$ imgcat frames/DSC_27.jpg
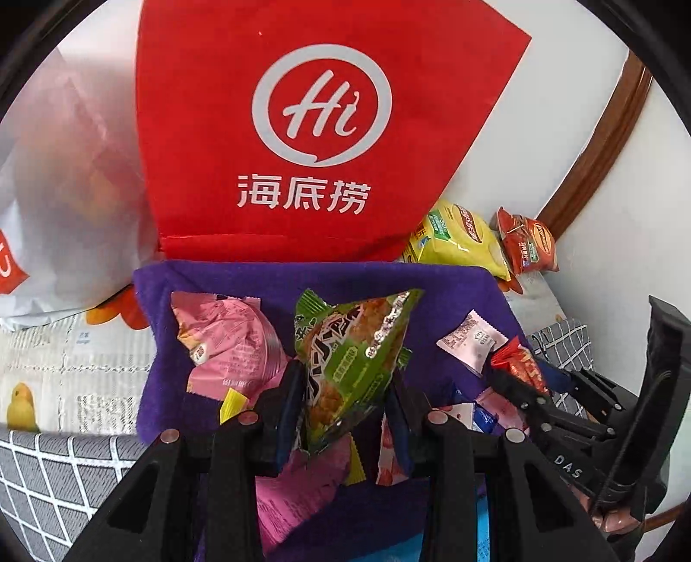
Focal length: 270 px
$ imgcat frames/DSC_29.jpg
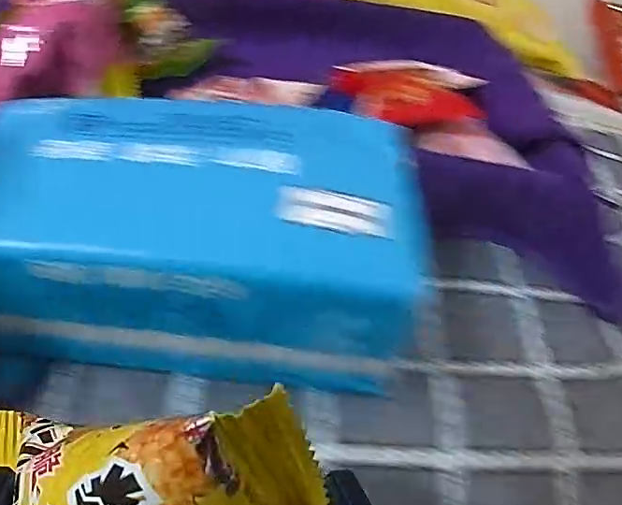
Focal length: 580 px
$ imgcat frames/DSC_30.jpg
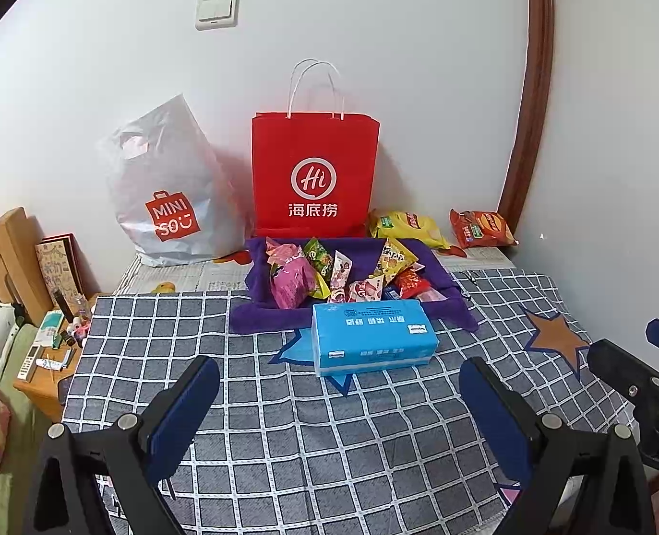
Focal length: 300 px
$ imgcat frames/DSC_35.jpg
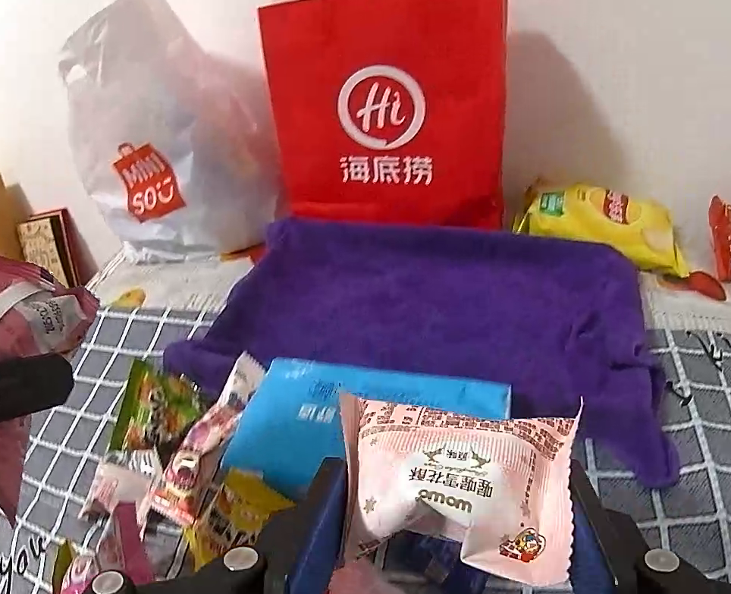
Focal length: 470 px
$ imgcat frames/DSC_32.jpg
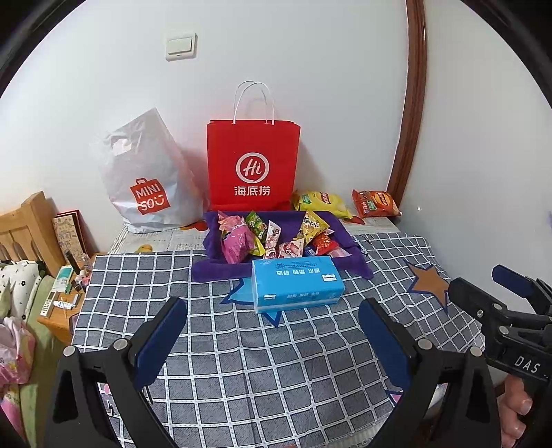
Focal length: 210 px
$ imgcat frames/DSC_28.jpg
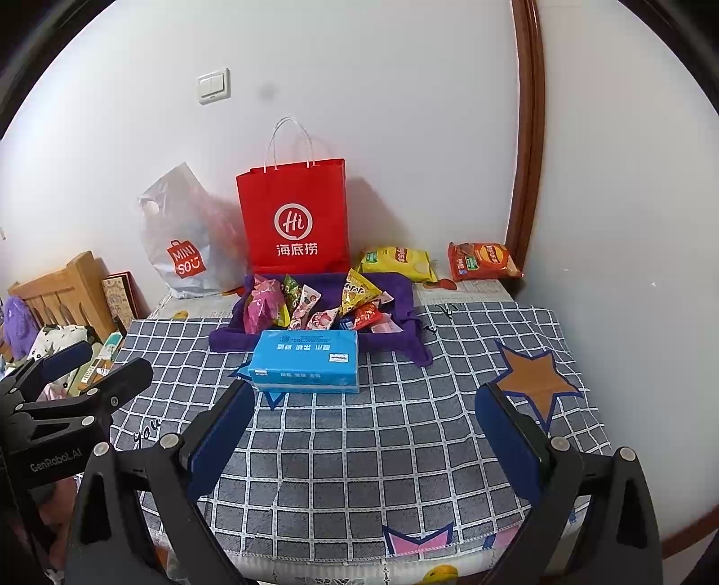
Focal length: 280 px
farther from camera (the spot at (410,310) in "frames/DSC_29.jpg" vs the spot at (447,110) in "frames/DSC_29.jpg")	spot at (447,110) in "frames/DSC_29.jpg"
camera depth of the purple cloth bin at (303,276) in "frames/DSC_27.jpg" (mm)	208
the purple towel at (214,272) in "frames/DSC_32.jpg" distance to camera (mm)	394
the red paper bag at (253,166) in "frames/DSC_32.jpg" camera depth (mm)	516
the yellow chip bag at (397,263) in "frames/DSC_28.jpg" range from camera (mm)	644
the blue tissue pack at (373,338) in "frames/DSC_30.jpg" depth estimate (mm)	352
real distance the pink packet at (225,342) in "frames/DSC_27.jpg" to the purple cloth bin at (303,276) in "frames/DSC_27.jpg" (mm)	89
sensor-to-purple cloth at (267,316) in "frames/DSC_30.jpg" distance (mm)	404
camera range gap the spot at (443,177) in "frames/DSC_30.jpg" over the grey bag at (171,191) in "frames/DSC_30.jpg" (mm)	258
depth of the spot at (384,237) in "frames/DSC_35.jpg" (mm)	469
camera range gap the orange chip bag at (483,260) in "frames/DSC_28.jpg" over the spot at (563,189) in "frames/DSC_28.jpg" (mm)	178
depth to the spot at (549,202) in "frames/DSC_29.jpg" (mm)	229
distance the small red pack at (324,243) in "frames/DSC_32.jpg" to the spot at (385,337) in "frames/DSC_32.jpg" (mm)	404
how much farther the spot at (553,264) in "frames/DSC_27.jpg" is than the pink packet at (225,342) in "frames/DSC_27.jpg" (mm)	282
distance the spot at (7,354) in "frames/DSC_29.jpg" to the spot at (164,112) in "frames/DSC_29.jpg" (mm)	100
